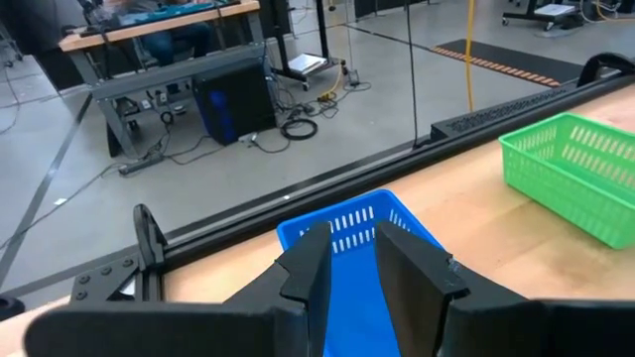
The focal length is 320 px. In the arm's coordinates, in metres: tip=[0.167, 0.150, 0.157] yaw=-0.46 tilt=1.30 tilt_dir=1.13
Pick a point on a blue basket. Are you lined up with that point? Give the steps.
Blue basket: pixel (341, 233)
Spot straight below the gripper: below the image
Offset right in the image: about -0.003 m
Offset up in the image: about 0.146 m
Image right, in the arm's axes = (cos(yaw), sin(yaw)) = (cos(-0.46), sin(-0.46)) = (0.896, -0.444)
Image up, in the arm's axes = (-sin(yaw), cos(yaw)) = (0.444, 0.896)
Move = offset right * image right + offset up * image up = -0.003 * (0.896, -0.444) + 0.146 * (0.444, 0.896) = (0.062, 0.132) m
Goal = tip + move = (0.167, 0.150) + (0.062, 0.132) = (0.229, 0.282) m
Distance to move = sqrt(0.062^2 + 0.132^2) = 0.146 m
Lined up (within 0.02 m)? 0.146 >= 0.02, so no
